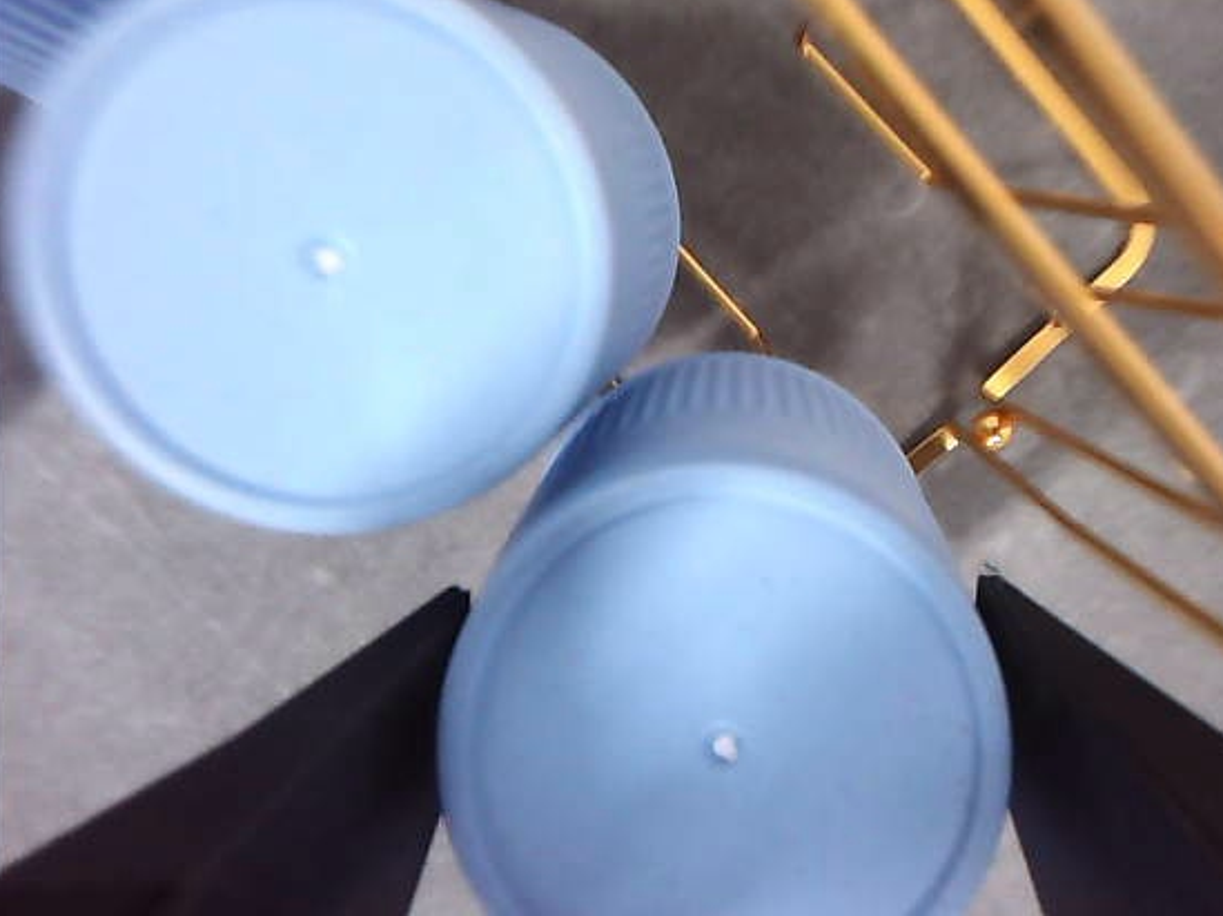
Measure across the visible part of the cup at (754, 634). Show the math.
Actual span ≈ 5.1 cm
Edges: (462, 634), (985, 634)
Span in the image = 985 - 462 = 523 px
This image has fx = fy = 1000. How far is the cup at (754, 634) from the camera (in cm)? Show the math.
Distance = focal length × actual span / span in the image = 1000 × 5.1 / 523 = 9.8 cm
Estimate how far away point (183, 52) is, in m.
0.095
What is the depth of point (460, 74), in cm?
9.7
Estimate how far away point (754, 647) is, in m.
0.097
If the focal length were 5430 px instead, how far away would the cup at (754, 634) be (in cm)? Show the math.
Distance = focal length × actual span / span in the image = 5430 × 5.1 / 523 = 53.0 cm
